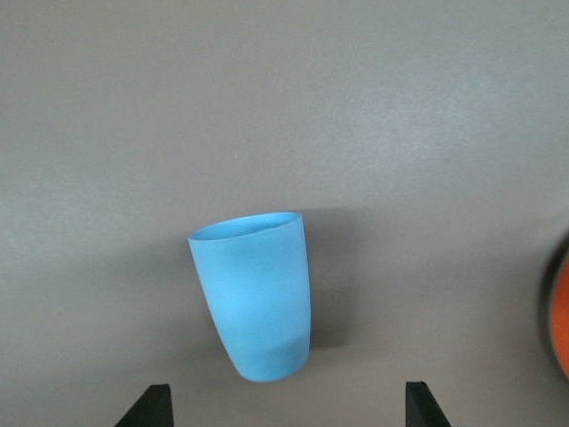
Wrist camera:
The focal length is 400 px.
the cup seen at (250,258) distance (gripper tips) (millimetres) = 97
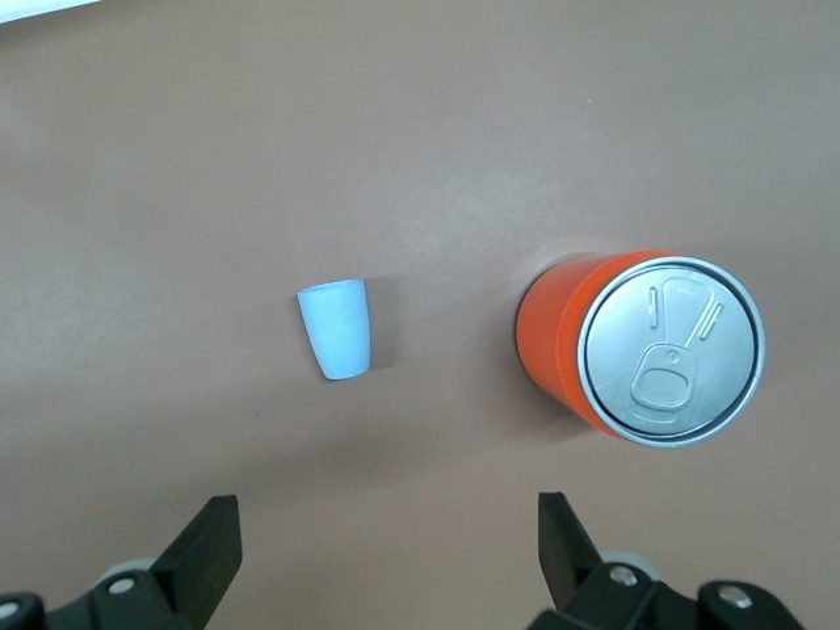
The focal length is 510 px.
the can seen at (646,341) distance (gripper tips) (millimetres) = 336
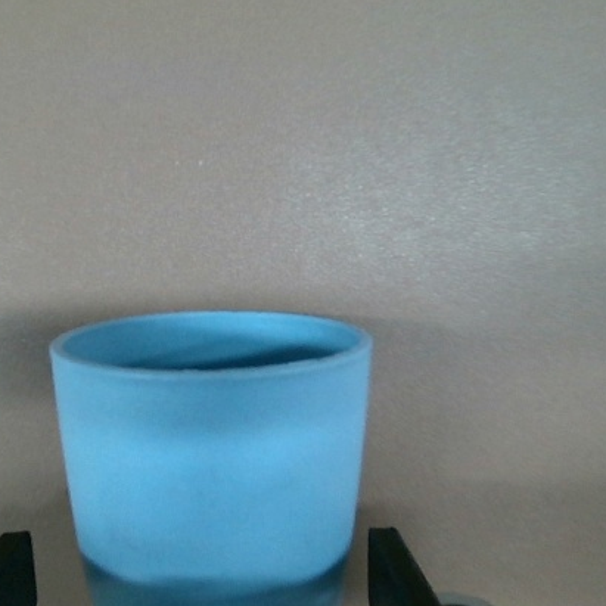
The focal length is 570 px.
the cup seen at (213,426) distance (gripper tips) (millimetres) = 63
